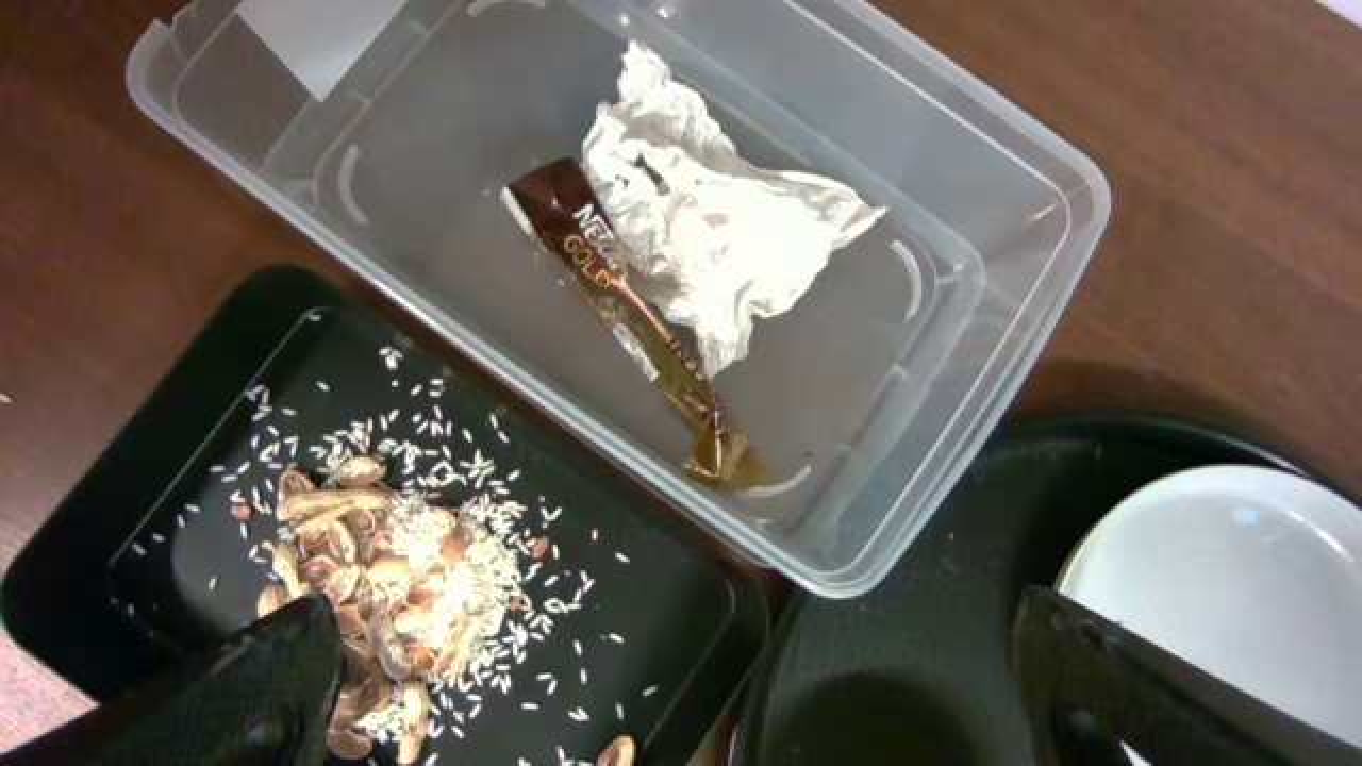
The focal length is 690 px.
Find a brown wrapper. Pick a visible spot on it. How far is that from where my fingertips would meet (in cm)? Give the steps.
Where the fingertips would meet: at (675, 630), depth ≈ 9.5 cm
Brown wrapper: at (550, 201), depth ≈ 30.8 cm
Ahead = object depth - fingertip depth = 30.8 - 9.5 = 21.3 cm
Right of the fingertips ≈ -5.8 cm
Down from the fingertips ≈ -11.6 cm
Distance = sqrt(ahead^2 + right^2 + down^2) = sqrt(21.3^2 + (-5.8)^2 + (-11.6)^2) = 24.9 cm
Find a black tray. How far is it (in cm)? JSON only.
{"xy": [139, 615], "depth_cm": 30.6}
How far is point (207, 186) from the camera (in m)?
0.34
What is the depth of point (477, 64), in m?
0.35
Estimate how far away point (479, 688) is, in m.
0.31
